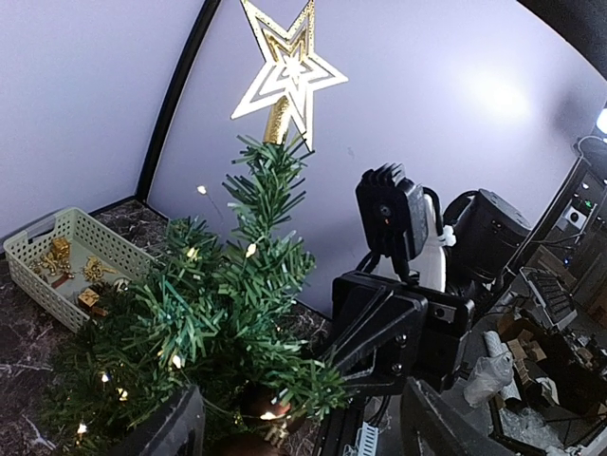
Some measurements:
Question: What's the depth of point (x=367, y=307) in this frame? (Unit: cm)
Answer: About 19.1 cm from the camera.

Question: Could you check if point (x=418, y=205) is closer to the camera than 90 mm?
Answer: no

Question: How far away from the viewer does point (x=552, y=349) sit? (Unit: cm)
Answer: Point (x=552, y=349) sits about 263.6 cm away.

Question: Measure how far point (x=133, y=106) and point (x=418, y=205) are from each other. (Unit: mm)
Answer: The distance is about 771 mm.

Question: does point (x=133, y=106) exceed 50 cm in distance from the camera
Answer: yes

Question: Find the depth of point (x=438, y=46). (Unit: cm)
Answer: 60.7 cm or so.

